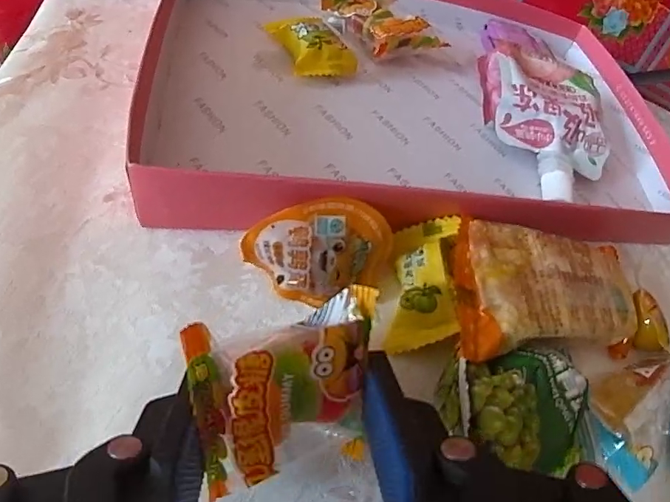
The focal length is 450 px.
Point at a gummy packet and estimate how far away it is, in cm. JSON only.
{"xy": [323, 246], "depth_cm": 13.4}
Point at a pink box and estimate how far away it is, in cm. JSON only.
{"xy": [232, 139], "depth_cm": 17.5}
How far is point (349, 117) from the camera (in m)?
0.191
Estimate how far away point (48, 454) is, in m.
0.106
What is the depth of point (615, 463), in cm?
11.0
